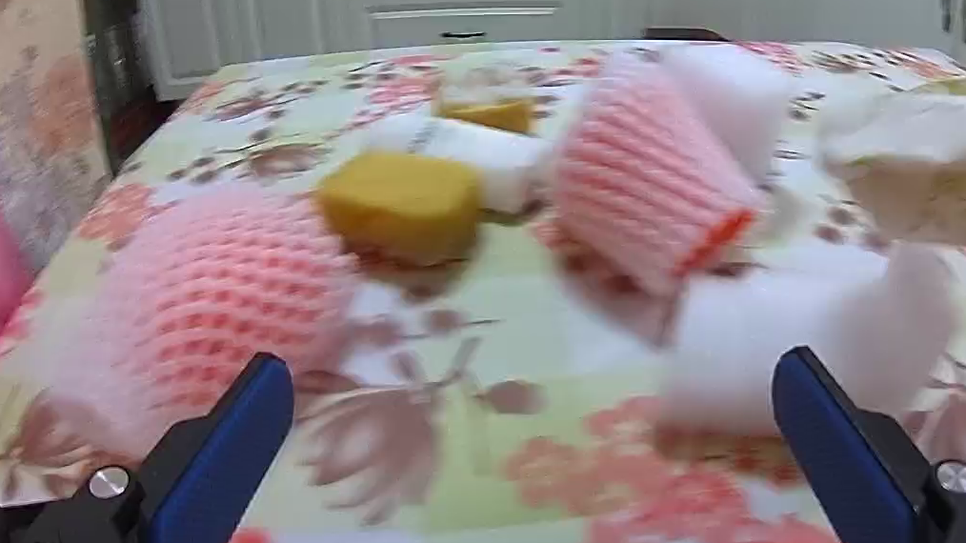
Question: What's the yellow sponge near (412, 209)'s width, in inches? Digits only.
Answer: 2.8

Question: The yellow sponge near (412, 209) — depth, in inches? Digits only.
Answer: 9.2

